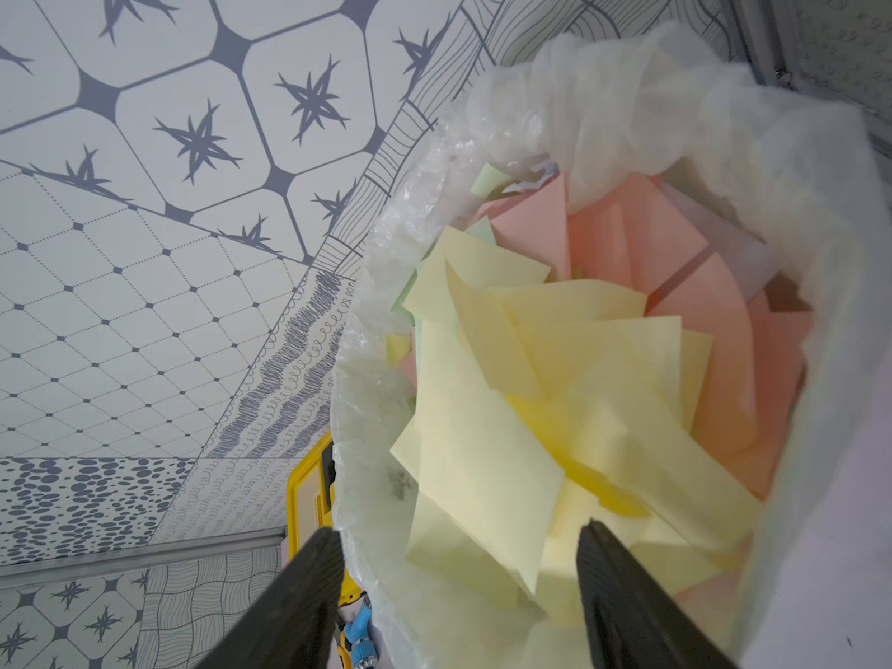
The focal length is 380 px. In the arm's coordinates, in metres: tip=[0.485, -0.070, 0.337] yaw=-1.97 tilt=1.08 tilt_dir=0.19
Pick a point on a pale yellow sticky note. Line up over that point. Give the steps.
Pale yellow sticky note: pixel (488, 472)
Where the gripper would land: (524, 535)
Offset right in the image ≈ -0.011 m
Offset up in the image ≈ 0.016 m
Image right, in the arm's axes = (cos(yaw), sin(yaw)) = (cos(-1.97), sin(-1.97)) = (-0.389, -0.921)
Image up, in the arm's axes = (-sin(yaw), cos(yaw)) = (0.921, -0.389)
Move = offset right × image right + offset up × image up = -0.011 × (-0.389, -0.921) + 0.016 × (0.921, -0.389) = (0.019, 0.004) m
Goal = tip + move = (0.485, -0.070) + (0.019, 0.004) = (0.504, -0.066) m
Length of the move = √(0.019² + 0.004²) = 0.019 m
Lined up before the move (within 0.02 m)? 0.019 < 0.02, so yes
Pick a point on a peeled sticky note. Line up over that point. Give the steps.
Peeled sticky note: pixel (399, 341)
Where the gripper would land: (524, 535)
Offset right in the image ≈ -0.123 m
Offset up in the image ≈ 0.096 m
Image right, in the arm's axes = (cos(yaw), sin(yaw)) = (cos(-1.97), sin(-1.97)) = (-0.389, -0.921)
Image up, in the arm's axes = (-sin(yaw), cos(yaw)) = (0.921, -0.389)
Move = offset right × image right + offset up × image up = -0.123 × (-0.389, -0.921) + 0.096 × (0.921, -0.389) = (0.136, 0.076) m
Goal = tip + move = (0.485, -0.070) + (0.136, 0.076) = (0.621, 0.006) m
Length of the move = √(0.136² + 0.076²) = 0.156 m
Lined up before the move (within 0.02 m)? 0.156 ≥ 0.02, so no
